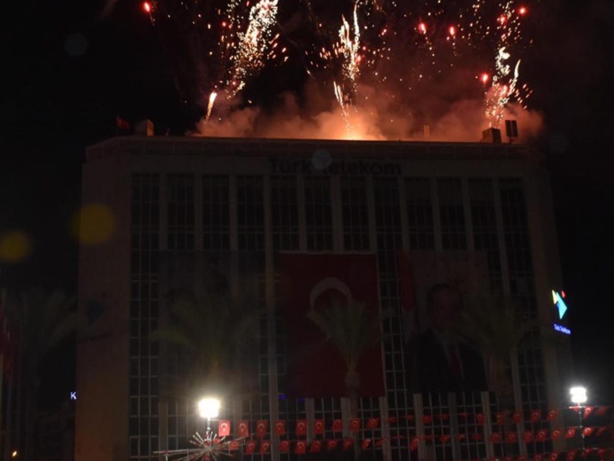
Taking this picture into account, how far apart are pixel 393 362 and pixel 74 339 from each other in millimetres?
19358

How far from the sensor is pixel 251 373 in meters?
59.6

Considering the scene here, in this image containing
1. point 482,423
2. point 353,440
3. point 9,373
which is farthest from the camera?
point 482,423

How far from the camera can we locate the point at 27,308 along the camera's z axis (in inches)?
1910

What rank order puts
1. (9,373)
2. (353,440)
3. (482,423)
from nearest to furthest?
(9,373) → (353,440) → (482,423)

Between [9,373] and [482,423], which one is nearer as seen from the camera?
[9,373]

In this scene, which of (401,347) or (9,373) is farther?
(401,347)

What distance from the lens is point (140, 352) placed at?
194 ft

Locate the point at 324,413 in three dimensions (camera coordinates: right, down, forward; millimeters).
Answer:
(1049, 10800, 60411)

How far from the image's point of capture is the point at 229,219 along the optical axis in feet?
205

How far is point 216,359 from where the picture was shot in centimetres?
5134

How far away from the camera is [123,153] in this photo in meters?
62.2

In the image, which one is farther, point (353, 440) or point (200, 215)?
point (200, 215)

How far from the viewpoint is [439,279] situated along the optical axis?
61.3 metres

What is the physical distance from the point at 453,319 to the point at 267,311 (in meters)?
11.1

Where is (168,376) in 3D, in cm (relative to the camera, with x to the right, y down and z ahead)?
(-776, 816, 5732)

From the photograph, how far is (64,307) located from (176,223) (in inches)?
467

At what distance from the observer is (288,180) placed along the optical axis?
64.2m

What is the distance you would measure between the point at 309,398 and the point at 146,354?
9.84 meters

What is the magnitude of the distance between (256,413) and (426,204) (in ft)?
55.8

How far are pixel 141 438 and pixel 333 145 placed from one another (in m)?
21.4

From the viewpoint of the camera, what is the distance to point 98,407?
2283 inches

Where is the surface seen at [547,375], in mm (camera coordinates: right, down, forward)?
(14882, 8927, 62360)
